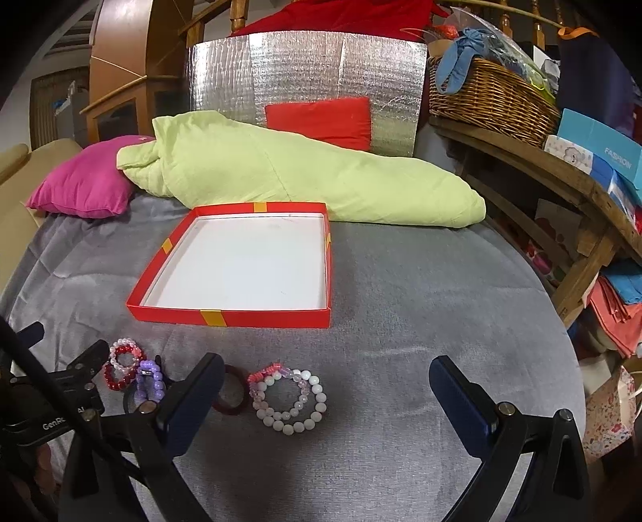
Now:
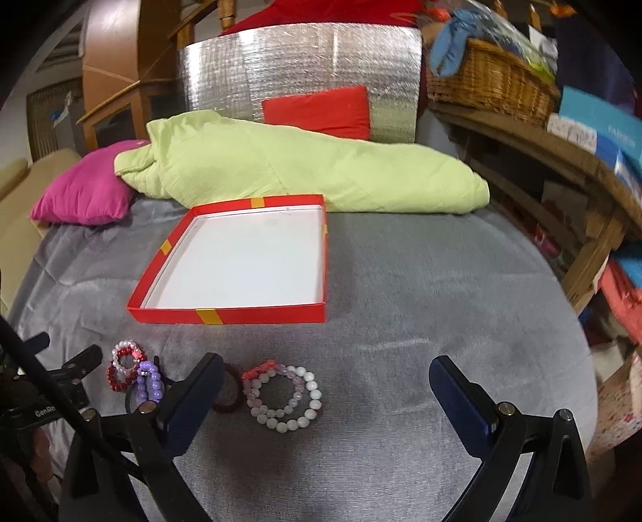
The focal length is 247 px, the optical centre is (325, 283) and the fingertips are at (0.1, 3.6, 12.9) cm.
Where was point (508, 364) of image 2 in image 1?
[502, 373]
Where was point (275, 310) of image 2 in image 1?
[280, 314]
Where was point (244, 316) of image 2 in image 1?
[248, 319]
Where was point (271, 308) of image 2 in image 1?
[276, 312]
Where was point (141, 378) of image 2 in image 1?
[140, 378]
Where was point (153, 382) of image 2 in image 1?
[154, 382]
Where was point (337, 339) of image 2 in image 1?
[340, 345]
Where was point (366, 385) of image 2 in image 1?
[369, 389]
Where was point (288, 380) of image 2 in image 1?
[294, 383]
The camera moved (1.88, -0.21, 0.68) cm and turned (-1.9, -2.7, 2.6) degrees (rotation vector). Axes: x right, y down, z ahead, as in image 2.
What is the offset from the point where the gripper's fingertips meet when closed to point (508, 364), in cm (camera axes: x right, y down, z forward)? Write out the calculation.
Same point in image 1: (502, 373)
Lens distortion: too large to triangulate
Depth by eye ≈ 20.9 cm
Right of the camera ≈ 20.5 cm
Down from the camera ≈ 9.1 cm
From the fingertips = (right, down, depth) - fingertips = (20.5, 9.1, 20.9) - (0.1, 3.6, 12.9) = (20.4, 5.5, 8.0) cm
Is that point where the fingertips would close? no
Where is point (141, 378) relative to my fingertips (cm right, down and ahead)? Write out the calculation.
Same point in image 1: (140, 378)
Lens distortion: too large to triangulate
Depth by eye ≈ 19.6 cm
Right of the camera ≈ -19.9 cm
Down from the camera ≈ 10.3 cm
From the fingertips = (right, down, depth) - fingertips = (-19.9, 10.3, 19.6) - (0.1, 3.6, 12.9) = (-20.0, 6.7, 6.7) cm
Is that point where the fingertips would close? no
